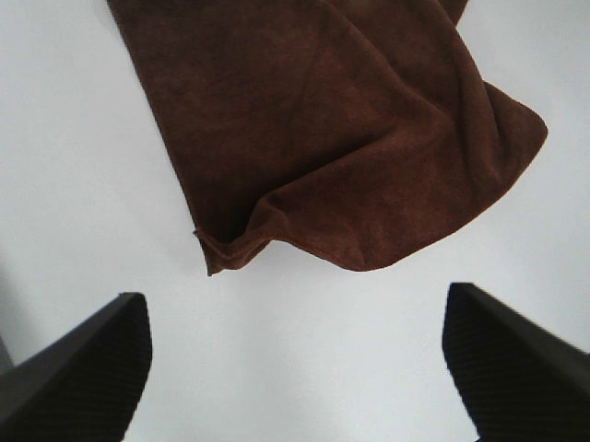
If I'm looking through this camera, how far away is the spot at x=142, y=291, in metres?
0.353
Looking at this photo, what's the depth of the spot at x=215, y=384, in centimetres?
35.9
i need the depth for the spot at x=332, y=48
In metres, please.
0.362
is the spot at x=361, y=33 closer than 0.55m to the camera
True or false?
true
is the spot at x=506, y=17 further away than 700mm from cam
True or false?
false
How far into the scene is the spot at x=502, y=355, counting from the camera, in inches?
3.6
